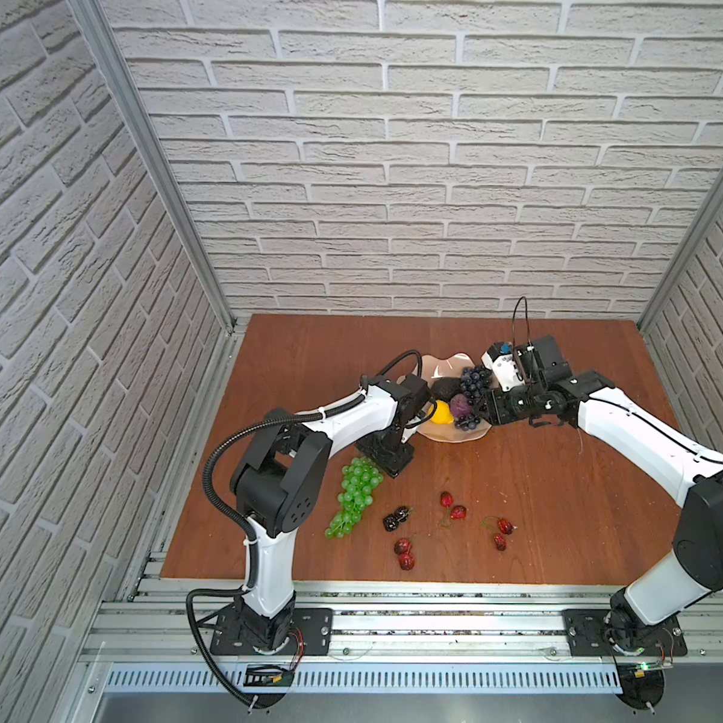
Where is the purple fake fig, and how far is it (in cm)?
(460, 405), 100.1 cm
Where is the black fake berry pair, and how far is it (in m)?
(391, 522), 0.860 m
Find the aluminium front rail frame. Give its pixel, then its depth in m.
(388, 640), 0.748 m
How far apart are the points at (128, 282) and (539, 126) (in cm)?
86.0
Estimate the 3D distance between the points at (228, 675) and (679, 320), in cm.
124.7
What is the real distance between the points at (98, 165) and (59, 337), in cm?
31.4
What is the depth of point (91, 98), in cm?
74.2
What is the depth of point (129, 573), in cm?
85.4
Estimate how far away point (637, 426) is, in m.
0.550
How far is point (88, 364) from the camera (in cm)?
72.7
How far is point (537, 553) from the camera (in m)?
0.849
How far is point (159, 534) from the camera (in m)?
0.891
